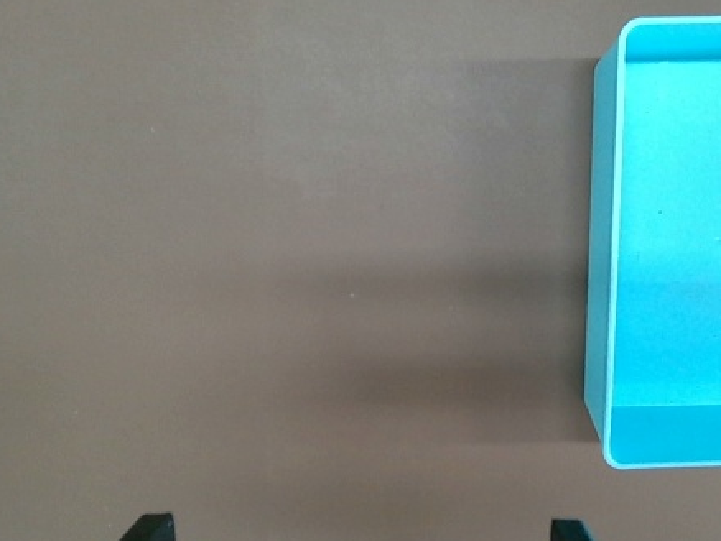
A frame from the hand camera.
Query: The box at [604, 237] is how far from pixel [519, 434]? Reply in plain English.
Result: The segment joining pixel [519, 434] and the box at [604, 237] has a length of 20.4 centimeters.
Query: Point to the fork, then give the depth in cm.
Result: The camera can't see the fork from here.
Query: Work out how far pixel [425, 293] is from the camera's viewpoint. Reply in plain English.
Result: Judging by eye, pixel [425, 293] is 55.5 centimeters from the camera.
